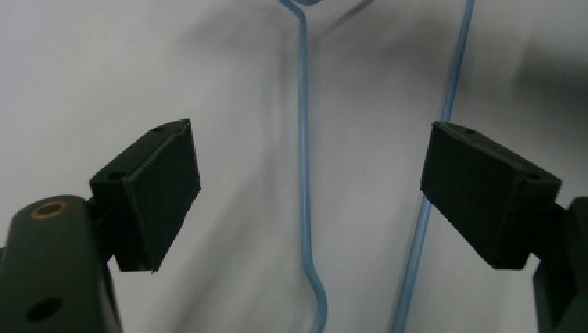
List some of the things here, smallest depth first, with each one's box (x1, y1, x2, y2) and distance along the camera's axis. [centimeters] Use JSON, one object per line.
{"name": "blue wire", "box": [391, 0, 474, 333], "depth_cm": 13.2}
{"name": "blue wire", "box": [280, 0, 327, 333], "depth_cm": 13.2}

